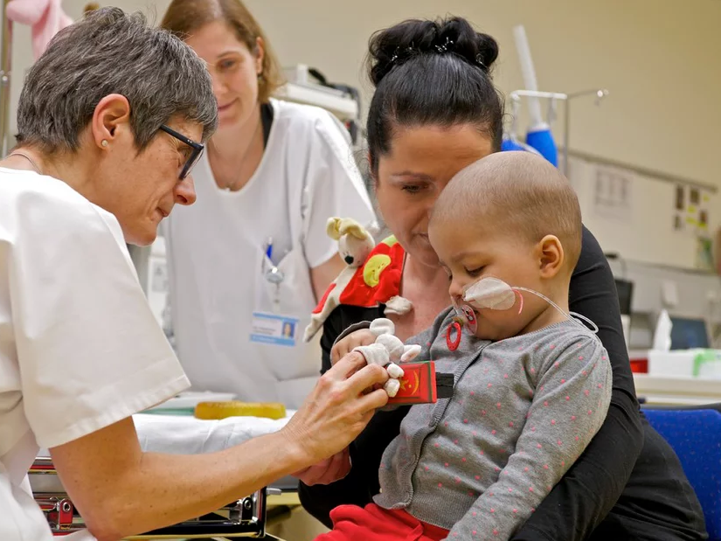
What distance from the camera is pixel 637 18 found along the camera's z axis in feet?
21.0

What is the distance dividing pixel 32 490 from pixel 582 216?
3.00 feet

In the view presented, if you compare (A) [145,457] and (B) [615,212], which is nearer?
(A) [145,457]

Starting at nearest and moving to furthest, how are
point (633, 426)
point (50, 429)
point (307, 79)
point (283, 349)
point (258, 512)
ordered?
point (50, 429) → point (633, 426) → point (258, 512) → point (283, 349) → point (307, 79)

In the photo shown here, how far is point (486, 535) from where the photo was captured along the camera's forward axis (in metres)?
1.14

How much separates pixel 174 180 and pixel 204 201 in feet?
4.37

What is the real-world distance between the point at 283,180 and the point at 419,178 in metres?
1.17

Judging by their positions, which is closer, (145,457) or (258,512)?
(145,457)

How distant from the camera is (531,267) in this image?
1312 millimetres

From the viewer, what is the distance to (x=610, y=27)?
6.22 meters

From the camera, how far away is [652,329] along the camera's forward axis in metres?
6.30

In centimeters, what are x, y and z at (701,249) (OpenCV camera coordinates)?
(247, -15, 688)

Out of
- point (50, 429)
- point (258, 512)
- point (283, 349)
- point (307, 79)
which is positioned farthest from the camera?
point (307, 79)

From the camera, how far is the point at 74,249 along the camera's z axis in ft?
3.57

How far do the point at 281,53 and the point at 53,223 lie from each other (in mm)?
3554

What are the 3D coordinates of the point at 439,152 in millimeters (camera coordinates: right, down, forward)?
(125, -188, 1507)

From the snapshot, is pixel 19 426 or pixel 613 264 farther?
pixel 613 264

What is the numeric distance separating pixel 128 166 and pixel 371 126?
0.49 meters

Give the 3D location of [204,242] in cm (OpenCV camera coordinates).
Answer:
(-44, -8, 268)

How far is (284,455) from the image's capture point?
1.24 metres

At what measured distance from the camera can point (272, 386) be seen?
8.57 feet

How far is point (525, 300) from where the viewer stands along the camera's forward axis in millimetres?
1307

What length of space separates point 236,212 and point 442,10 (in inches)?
115
